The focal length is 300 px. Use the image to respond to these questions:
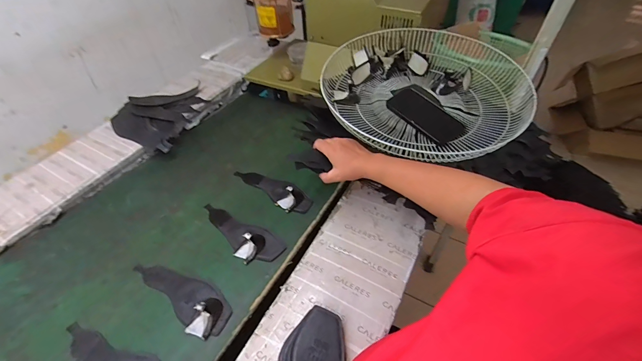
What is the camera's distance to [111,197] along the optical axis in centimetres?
77.0

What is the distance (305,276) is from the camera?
0.57m

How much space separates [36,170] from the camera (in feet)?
2.60

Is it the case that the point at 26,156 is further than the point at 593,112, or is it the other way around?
the point at 593,112

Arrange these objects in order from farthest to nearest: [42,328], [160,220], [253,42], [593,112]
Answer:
[593,112] > [253,42] > [160,220] > [42,328]

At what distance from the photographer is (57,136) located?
1460 mm

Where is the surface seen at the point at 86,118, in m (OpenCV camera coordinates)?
(-1.190, -0.316, 1.520)

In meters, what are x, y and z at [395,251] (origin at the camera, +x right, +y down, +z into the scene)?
(0.147, 0.140, 0.594)

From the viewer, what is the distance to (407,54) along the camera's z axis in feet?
2.62

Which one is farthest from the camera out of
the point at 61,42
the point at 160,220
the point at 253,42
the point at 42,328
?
the point at 61,42

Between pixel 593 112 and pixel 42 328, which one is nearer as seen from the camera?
pixel 42 328

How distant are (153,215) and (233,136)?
350 millimetres

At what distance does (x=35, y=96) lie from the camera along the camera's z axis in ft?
4.39

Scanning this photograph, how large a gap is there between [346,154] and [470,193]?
0.22 meters

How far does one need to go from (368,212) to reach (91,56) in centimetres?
161.1

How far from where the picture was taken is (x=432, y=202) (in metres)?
0.48

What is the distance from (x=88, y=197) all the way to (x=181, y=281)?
0.39 meters

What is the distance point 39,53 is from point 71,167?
3.056 ft

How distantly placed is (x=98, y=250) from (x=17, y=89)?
3.848 ft

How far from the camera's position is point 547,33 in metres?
0.65

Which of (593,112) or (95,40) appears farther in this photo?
(593,112)

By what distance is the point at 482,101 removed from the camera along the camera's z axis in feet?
2.28

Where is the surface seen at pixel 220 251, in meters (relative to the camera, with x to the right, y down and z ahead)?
(-0.218, 0.155, 0.651)
